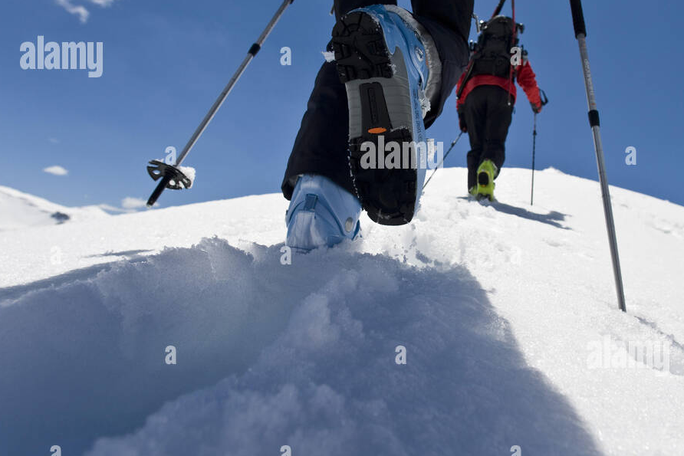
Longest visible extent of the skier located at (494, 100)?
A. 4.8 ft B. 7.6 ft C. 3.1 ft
A.
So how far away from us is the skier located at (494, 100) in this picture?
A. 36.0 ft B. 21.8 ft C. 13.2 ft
C.
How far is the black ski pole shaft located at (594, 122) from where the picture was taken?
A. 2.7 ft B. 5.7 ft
B.
